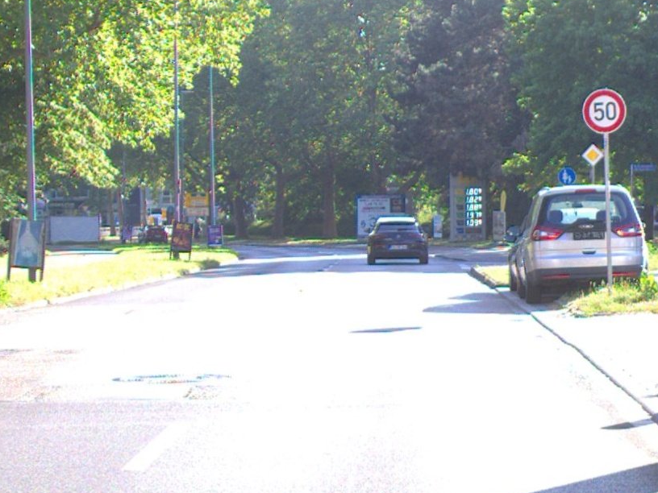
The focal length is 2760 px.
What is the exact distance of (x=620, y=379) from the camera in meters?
22.4

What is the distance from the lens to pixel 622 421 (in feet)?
58.4

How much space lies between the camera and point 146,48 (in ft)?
255

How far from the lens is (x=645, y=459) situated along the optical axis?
1537 centimetres

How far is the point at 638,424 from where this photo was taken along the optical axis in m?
17.7

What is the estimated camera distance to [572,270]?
132ft

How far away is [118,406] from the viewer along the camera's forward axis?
19.4 m

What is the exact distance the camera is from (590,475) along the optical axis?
14445 mm
